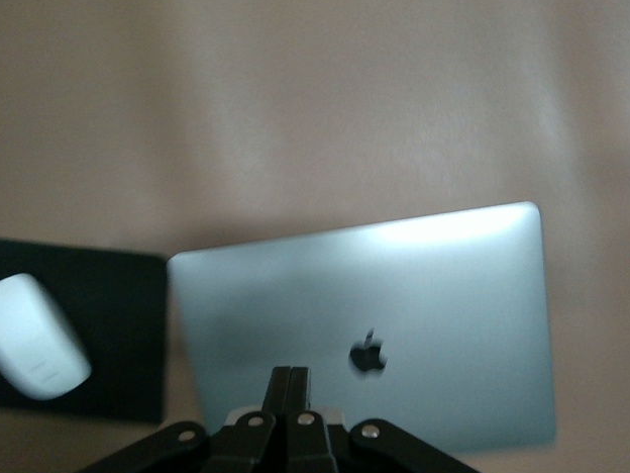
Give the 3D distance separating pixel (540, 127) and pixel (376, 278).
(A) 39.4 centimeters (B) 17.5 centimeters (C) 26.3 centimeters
(B) 17.5 centimeters

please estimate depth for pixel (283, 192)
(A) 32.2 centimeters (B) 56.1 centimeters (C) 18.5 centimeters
(A) 32.2 centimeters

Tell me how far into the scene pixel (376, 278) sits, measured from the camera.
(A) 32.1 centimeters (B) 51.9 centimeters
(A) 32.1 centimeters

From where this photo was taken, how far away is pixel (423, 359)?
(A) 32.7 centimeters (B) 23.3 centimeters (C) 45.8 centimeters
(A) 32.7 centimeters

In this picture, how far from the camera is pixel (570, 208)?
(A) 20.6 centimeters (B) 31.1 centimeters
(B) 31.1 centimeters

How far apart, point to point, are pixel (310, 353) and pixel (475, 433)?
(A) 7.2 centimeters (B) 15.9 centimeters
(B) 15.9 centimeters

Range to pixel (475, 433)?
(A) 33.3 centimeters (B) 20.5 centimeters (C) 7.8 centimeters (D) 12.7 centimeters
(A) 33.3 centimeters

